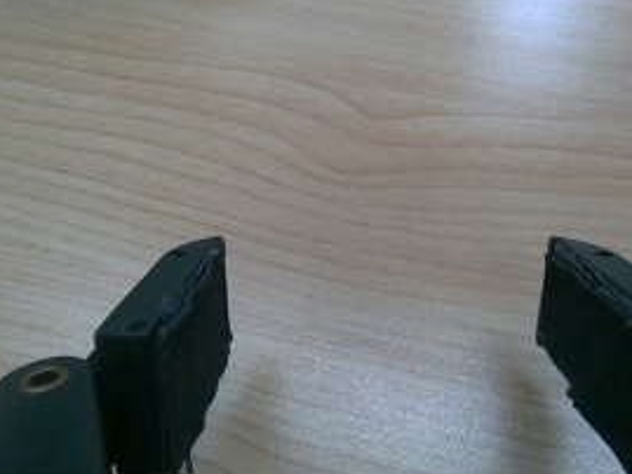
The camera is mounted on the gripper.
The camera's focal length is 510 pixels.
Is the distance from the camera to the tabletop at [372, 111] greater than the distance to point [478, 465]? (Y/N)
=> Y.
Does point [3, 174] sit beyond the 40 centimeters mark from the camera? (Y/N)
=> N.
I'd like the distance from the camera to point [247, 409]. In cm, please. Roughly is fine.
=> It's 11 centimeters away.
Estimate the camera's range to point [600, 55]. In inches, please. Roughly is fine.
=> It's roughly 7 inches from the lens.
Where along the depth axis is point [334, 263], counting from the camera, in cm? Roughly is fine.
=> That's 13 centimeters.
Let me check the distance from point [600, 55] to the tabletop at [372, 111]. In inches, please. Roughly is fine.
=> About 3 inches, straight-line.
